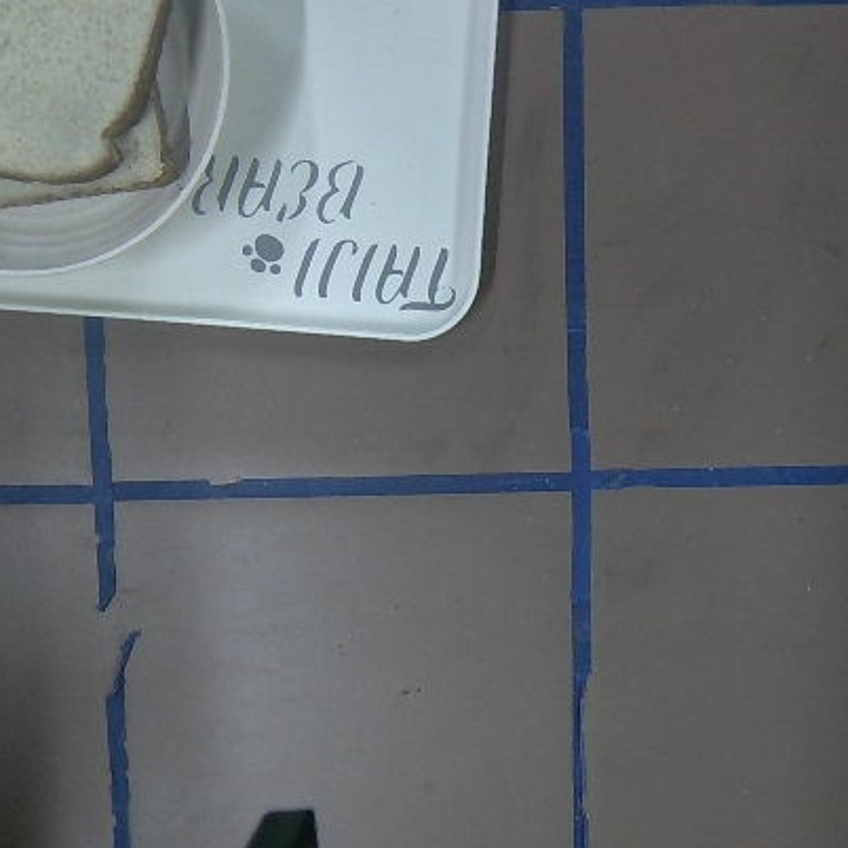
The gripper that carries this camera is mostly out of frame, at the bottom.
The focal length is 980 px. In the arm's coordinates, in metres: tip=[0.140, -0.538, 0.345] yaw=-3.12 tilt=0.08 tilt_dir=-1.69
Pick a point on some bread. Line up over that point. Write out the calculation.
Bread: pixel (26, 53)
Going straight down, the gripper lands at: (556, 563)
Offset right in the picture ≈ -0.235 m
Offset up in the picture ≈ 0.243 m
Picture right, in the arm's axes = (cos(yaw), sin(yaw)) = (cos(-3.12), sin(-3.12)) = (-1.000, -0.022)
Picture up, in the arm's axes = (-sin(yaw), cos(yaw)) = (0.022, -1.000)
Move = offset right · picture right + offset up · picture up = -0.235 · (-1.000, -0.022) + 0.243 · (0.022, -1.000) = (0.240, -0.238) m
Goal = tip + move = (0.140, -0.538) + (0.240, -0.238) = (0.380, -0.776) m
Length of the move = √(0.240² + (-0.238)²) = 0.338 m
Already lined up (within 0.02 m)? 0.338 ≥ 0.02, so no
